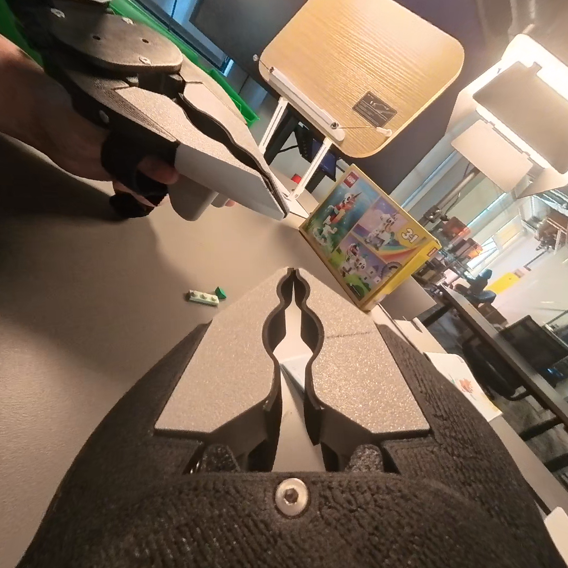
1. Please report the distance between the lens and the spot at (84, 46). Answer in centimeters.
15.2 cm
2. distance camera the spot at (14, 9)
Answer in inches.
6.6 in
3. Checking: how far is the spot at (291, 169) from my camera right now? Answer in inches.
107.5 in
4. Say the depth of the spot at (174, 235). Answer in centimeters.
26.9 cm
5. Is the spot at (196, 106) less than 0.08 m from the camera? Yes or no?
no
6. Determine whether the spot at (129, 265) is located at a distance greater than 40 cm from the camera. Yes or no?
no
